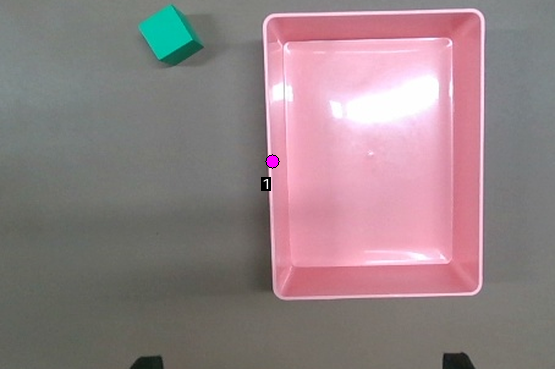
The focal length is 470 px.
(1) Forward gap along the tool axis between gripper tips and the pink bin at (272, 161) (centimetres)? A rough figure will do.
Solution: 39
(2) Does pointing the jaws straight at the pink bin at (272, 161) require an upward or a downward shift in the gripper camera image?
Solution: up
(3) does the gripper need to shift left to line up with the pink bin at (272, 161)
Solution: Yes
